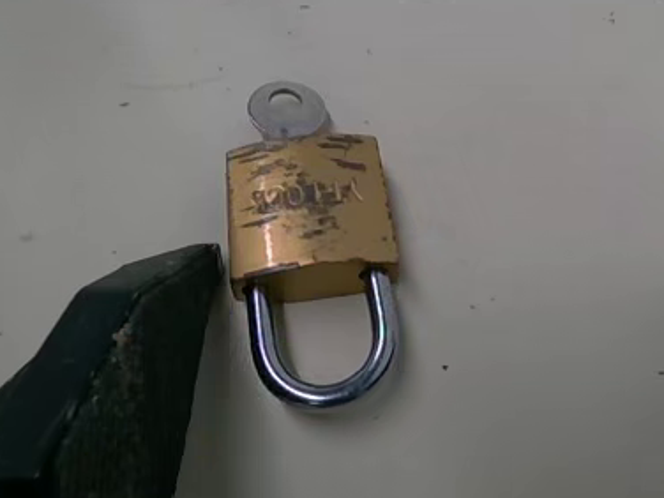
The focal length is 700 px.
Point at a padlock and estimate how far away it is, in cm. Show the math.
Pixel: (311, 228)
Edges: (230, 248), (394, 239)
Size in pixels = √((394 − 230)² + (248 − 239)²) = 164 px
Physical size ≈ 2.3 cm
Distance from the camera = focal length × physical size / size in pixels = 700 × 2.3 / 164 = 9.8 cm
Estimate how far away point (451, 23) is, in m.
0.136
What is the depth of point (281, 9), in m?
0.137
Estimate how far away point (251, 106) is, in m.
0.119
